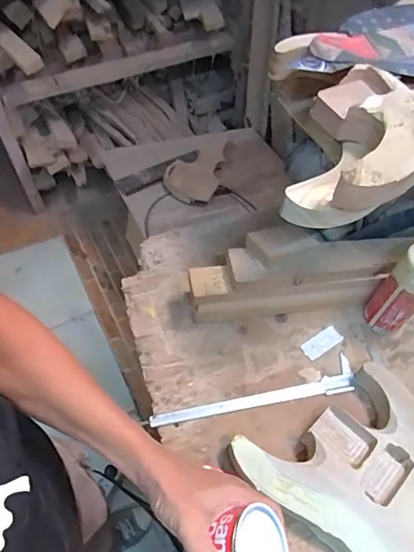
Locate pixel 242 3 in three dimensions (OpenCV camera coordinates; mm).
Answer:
(114, -888, 1439)

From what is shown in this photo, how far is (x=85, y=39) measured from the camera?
1.43 metres

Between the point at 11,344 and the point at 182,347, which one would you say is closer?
the point at 11,344

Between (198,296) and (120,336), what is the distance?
888mm

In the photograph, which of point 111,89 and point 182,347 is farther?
point 111,89

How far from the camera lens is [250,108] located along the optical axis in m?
1.70

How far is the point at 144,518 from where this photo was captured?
3.771 ft

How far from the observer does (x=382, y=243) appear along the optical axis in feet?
2.40

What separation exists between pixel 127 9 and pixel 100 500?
1.47 m

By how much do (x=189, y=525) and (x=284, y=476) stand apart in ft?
0.77

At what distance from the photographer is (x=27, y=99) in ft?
4.50

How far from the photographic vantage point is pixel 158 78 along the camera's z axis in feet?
5.43

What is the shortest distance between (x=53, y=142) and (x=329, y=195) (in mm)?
1261

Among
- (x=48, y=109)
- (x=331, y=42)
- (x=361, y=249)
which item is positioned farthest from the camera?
(x=48, y=109)

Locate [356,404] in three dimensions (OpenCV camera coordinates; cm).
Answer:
(23.4, 20.2, 68.1)

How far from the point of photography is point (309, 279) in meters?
0.70

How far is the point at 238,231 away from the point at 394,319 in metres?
0.32

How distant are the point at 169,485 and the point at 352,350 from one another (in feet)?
1.46

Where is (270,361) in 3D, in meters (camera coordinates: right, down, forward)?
(0.105, 0.141, 0.716)

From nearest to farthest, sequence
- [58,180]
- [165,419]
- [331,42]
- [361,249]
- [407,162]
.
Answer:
[407,162], [331,42], [165,419], [361,249], [58,180]

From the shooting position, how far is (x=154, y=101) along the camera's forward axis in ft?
5.66

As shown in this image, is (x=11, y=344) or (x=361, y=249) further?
(x=361, y=249)

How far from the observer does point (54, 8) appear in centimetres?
119.7
